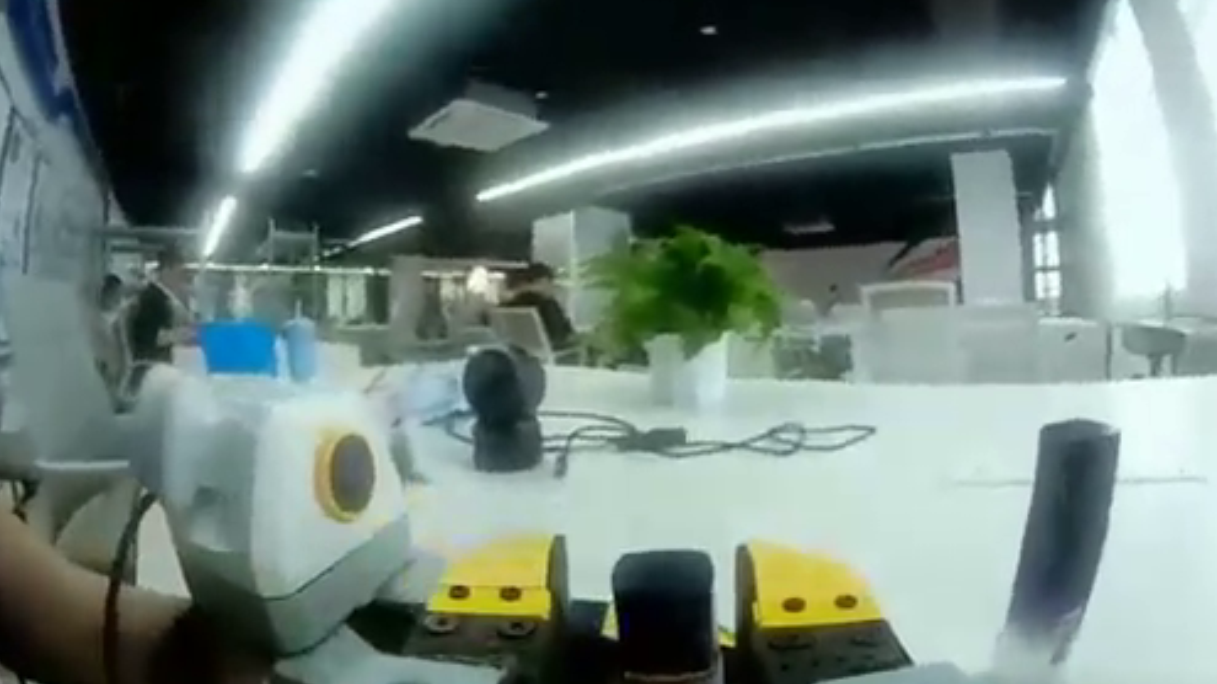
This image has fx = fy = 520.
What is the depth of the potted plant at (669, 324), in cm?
89.5
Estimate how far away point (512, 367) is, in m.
0.540
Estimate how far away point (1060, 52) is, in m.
2.611
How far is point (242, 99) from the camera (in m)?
2.668
